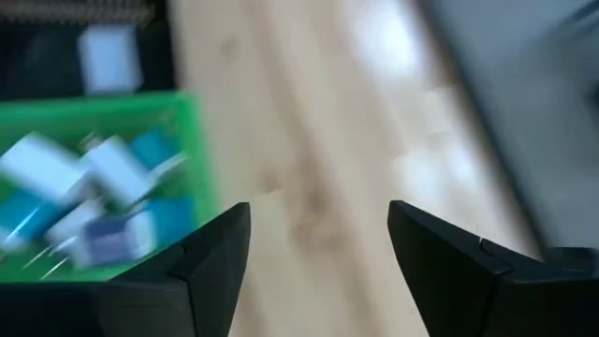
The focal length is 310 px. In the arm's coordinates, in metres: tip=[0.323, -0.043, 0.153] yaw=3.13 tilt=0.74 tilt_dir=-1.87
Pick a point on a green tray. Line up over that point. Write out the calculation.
Green tray: pixel (94, 178)
Going straight down, the gripper lands at: (261, 250)
Gap right in the picture ≈ -0.122 m
Gap up in the picture ≈ 0.041 m
Picture right, in the arm's axes = (cos(yaw), sin(yaw)) = (cos(3.13), sin(3.13)) = (-1.000, 0.012)
Picture up, in the arm's axes = (-sin(yaw), cos(yaw)) = (-0.012, -1.000)
Move = gap right × picture right + gap up × picture up = -0.122 × (-1.000, 0.012) + 0.041 × (-0.012, -1.000) = (0.122, -0.042) m
Goal = tip + move = (0.323, -0.043) + (0.122, -0.042) = (0.445, -0.085) m
Distance to move = √(0.122² + (-0.042)²) = 0.129 m
Lined up before moving (within 0.02 m)? 0.129 ≥ 0.02, so no
